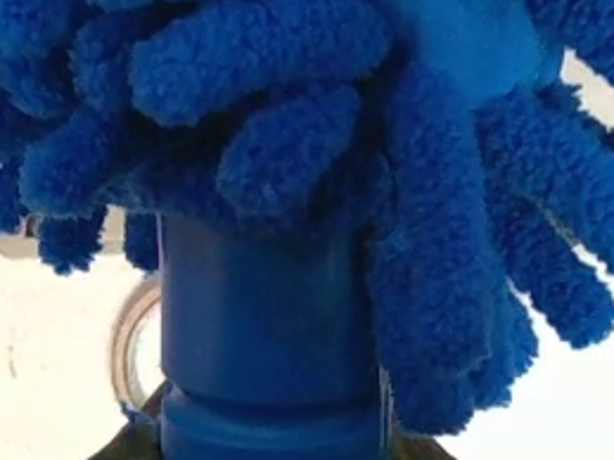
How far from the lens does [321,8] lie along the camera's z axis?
3.03 inches

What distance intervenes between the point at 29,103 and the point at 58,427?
432mm

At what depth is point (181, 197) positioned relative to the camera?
84mm

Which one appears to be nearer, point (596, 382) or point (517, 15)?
point (517, 15)

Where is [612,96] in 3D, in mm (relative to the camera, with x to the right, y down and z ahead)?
(150, -65, 463)

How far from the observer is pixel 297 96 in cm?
7.9

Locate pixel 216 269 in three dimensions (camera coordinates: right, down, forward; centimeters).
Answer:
(-0.9, 0.4, 9.0)

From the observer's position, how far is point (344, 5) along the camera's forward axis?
7.7cm

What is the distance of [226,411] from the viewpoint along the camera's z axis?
0.306ft

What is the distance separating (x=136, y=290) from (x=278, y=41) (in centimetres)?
41.7

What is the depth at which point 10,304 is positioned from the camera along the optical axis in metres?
0.488

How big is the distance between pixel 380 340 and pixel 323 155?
0.019 m

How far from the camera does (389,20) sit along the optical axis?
0.262 ft

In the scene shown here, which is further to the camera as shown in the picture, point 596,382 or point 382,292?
point 596,382

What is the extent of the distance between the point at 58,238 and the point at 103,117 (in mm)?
25

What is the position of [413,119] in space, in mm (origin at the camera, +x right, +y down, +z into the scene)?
(9, -9, 80)

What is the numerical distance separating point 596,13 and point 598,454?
423 millimetres

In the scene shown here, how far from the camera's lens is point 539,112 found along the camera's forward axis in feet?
0.280

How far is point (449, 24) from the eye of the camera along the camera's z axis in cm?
8.1

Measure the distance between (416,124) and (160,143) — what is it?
2.3cm
